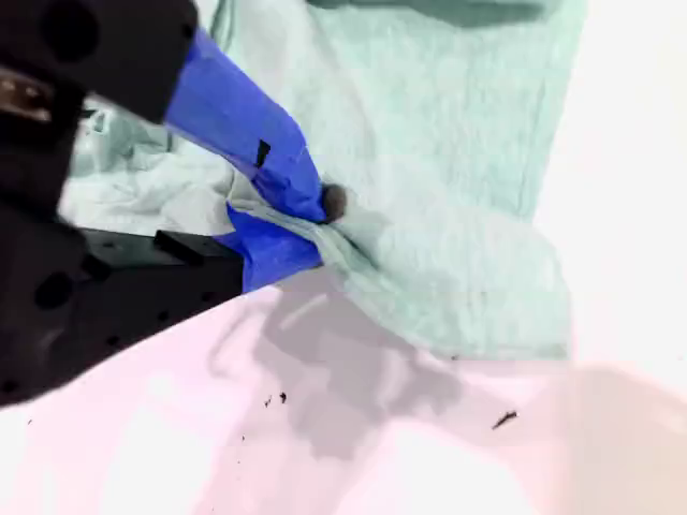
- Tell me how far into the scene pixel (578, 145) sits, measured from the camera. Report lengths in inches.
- 5.0 in.
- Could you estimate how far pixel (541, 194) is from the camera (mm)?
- 127 mm.
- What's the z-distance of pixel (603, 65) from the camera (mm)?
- 127 mm.
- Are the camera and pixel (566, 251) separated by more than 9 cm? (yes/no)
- Yes.
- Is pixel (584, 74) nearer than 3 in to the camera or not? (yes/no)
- No.
